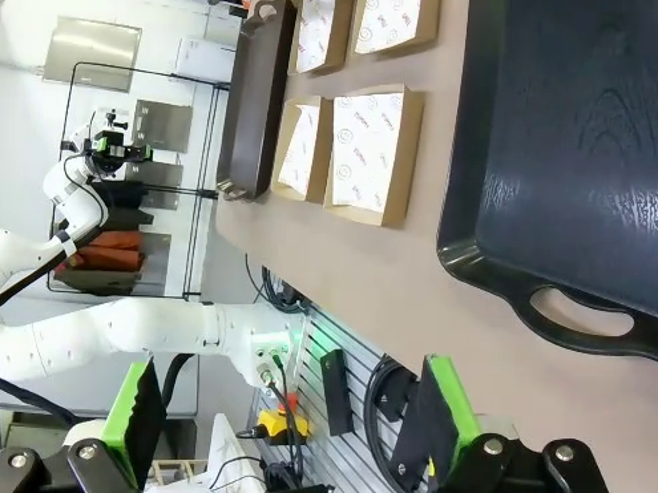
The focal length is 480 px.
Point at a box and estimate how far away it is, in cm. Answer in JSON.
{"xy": [388, 181], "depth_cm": 50.0}
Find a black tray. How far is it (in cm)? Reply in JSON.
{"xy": [574, 194], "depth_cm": 29.1}
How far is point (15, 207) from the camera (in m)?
3.94
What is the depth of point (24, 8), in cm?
364.1
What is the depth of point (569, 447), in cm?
9.5
